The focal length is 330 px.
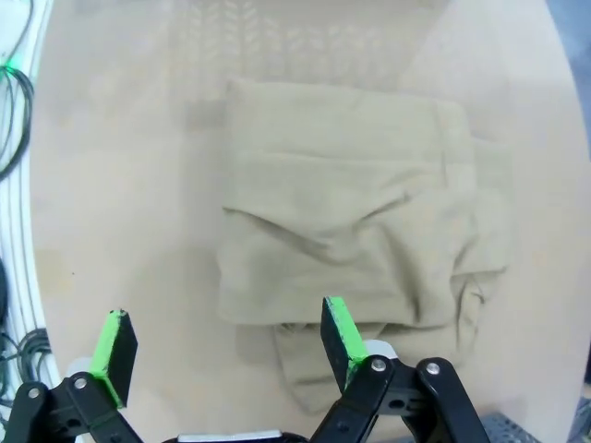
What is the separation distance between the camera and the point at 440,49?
0.823 ft

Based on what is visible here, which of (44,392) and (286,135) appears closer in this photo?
(44,392)

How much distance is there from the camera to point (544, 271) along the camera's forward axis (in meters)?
0.271

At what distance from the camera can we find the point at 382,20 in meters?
0.247

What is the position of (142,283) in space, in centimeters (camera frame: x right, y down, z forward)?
(-12.3, 4.4, 24.8)

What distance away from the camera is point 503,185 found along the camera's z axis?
0.833 ft

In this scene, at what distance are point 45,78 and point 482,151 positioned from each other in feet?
1.351

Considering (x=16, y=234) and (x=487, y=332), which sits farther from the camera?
(x=16, y=234)

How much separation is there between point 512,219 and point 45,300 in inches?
17.11

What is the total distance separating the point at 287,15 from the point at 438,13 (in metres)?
0.144

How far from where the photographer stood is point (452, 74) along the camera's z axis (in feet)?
0.828

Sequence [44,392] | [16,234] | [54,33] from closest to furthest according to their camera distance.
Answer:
[44,392]
[54,33]
[16,234]

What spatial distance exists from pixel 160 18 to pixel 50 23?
14.5 centimetres

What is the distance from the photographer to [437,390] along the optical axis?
8.3 cm

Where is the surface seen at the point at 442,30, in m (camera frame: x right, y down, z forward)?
(0.137, -0.185, 0.250)

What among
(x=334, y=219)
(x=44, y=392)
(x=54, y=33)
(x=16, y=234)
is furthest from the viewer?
(x=16, y=234)

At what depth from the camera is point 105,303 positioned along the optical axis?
24.5 cm

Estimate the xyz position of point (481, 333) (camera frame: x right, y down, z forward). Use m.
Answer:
(0.176, 0.099, 0.272)

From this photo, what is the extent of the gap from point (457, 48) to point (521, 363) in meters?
0.322

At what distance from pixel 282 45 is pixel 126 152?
0.153 meters

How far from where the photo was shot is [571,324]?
0.274 metres

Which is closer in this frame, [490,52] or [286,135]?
[286,135]

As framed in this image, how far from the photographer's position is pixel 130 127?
242 millimetres
